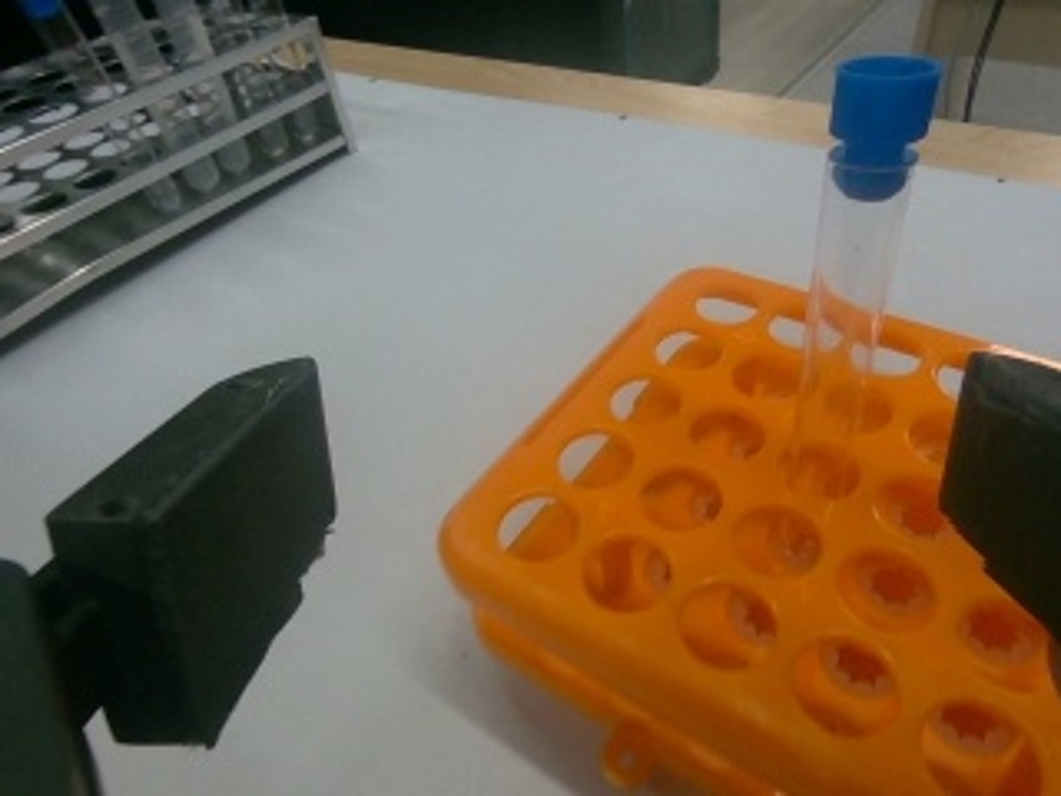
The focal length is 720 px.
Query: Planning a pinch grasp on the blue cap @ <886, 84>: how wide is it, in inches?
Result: 0.6 inches
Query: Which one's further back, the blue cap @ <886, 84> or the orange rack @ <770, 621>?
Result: the orange rack
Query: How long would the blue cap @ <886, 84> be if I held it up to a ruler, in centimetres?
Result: 2.3 centimetres
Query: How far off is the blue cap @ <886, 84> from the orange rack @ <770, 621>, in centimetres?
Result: 9.5 centimetres
